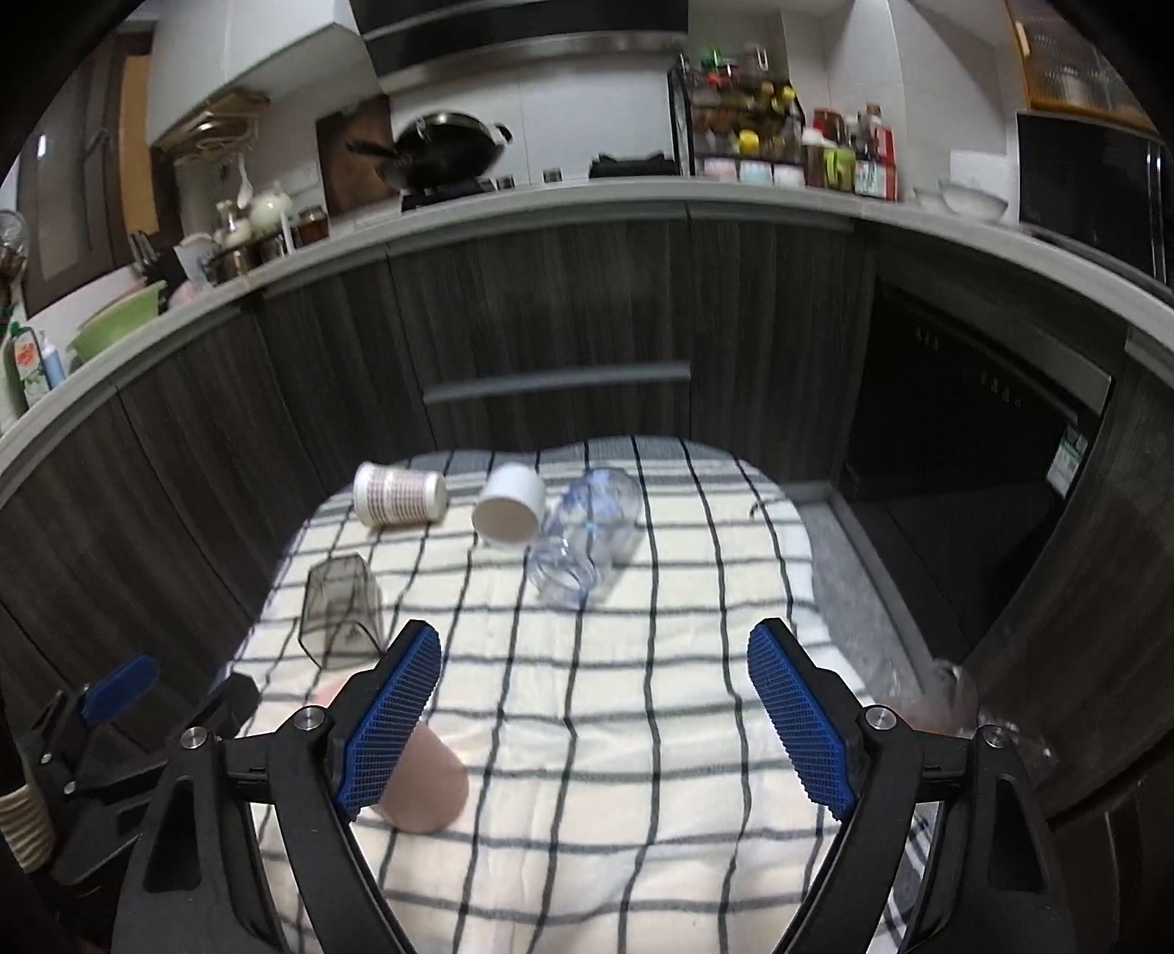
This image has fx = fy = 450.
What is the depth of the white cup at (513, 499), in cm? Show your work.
Real size ≈ 8.3 cm
Edges: (496, 545), (527, 467)
Size in the image = √((527 - 496)² + (545 - 467)²) = 84 px
Distance from the camera = focal length · real size / size in the image = 450 · 8.3 / 84 = 44.5 cm
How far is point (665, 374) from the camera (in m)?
0.923
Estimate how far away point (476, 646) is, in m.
0.357
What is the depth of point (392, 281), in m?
0.775
